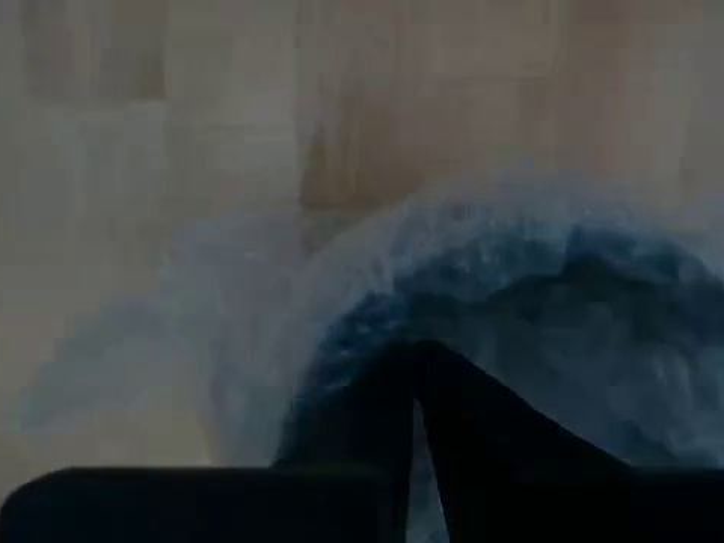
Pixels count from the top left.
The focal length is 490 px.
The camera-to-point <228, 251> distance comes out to 17 centimeters.
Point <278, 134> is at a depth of 16 centimeters.
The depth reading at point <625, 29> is 15 centimeters.
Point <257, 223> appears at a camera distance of 17 centimeters.
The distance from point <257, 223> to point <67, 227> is 6 centimeters.
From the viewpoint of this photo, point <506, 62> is 15 centimeters away.
